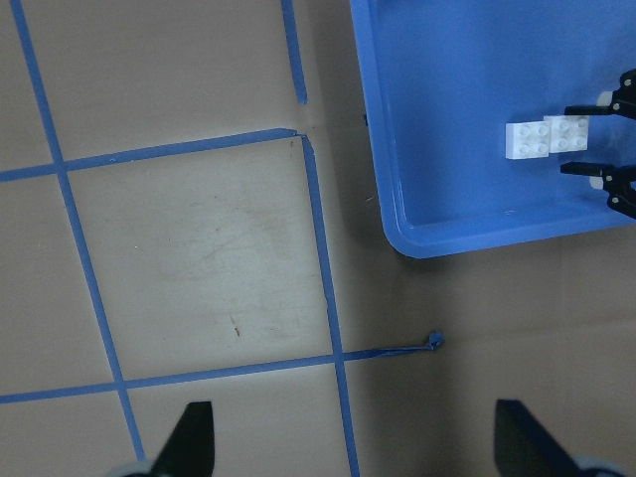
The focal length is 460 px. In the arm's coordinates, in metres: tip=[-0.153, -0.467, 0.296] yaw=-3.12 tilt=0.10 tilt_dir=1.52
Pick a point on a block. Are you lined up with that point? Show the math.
Block: pixel (527, 138)
Spot straight below the gripper: (336, 234)
Offset right in the picture: about 0.172 m
Offset up in the picture: about 0.088 m
Picture right, in the arm's axes = (cos(yaw), sin(yaw)) = (cos(-3.12), sin(-3.12)) = (-1.000, -0.022)
Picture up, in the arm's axes = (-sin(yaw), cos(yaw)) = (0.022, -1.000)
Move = offset right * picture right + offset up * picture up = 0.172 * (-1.000, -0.022) + 0.088 * (0.022, -1.000) = (-0.170, -0.092) m
Goal = tip + move = (-0.153, -0.467) + (-0.170, -0.092) = (-0.323, -0.559) m
Distance to move = sqrt((-0.170)^2 + (-0.092)^2) = 0.193 m
Lined up (within 0.02 m)? 0.193 >= 0.02, so no
